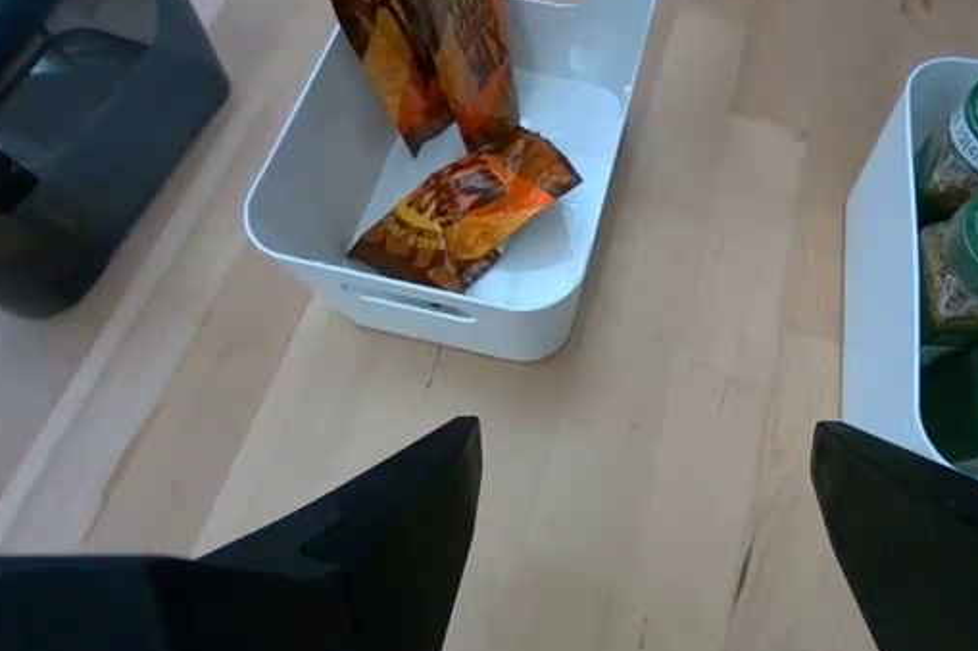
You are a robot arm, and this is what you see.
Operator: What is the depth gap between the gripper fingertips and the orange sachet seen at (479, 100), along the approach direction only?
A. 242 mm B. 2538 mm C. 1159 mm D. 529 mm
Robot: A
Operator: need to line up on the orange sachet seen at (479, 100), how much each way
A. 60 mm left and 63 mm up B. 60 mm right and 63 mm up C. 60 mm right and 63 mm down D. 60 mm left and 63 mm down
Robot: A
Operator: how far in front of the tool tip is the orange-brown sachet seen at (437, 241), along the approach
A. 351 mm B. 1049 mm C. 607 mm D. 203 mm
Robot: D
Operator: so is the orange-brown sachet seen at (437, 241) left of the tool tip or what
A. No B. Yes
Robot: B
